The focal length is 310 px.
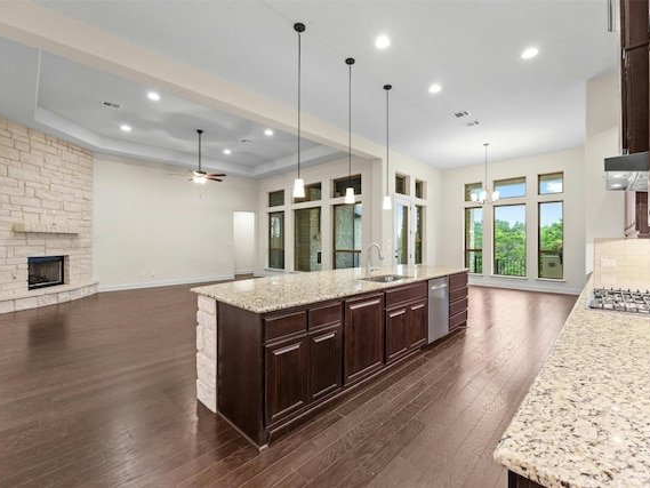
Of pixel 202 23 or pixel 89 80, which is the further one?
pixel 89 80

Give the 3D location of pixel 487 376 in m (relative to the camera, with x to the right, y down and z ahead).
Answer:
(1.57, 1.28, 2.97)

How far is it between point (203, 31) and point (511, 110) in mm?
4633

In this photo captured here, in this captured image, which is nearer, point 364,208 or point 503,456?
point 503,456

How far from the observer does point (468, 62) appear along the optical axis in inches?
147

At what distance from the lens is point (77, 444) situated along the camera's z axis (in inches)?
83.1

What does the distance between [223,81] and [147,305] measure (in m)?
4.39

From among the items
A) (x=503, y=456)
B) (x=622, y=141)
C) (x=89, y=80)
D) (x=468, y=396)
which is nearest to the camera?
(x=503, y=456)

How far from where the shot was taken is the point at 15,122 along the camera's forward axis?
226 inches

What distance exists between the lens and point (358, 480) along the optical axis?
68.2 inches

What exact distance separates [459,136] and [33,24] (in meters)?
6.36

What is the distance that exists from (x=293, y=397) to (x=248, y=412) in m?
0.30

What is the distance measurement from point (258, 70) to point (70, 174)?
5499 millimetres

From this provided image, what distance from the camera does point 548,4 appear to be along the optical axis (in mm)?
2758

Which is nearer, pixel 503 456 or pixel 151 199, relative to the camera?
pixel 503 456

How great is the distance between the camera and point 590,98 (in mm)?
4028

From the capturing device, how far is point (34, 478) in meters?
1.82

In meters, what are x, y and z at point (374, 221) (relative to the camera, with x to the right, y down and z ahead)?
(1.16, -0.53, 7.26)

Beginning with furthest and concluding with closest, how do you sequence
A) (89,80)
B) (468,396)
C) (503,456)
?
(89,80), (468,396), (503,456)

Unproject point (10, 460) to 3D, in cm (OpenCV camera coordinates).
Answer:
(-189, 130, 197)

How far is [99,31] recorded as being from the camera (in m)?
3.25

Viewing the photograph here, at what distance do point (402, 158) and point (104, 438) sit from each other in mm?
7293

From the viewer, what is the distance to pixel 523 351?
141 inches
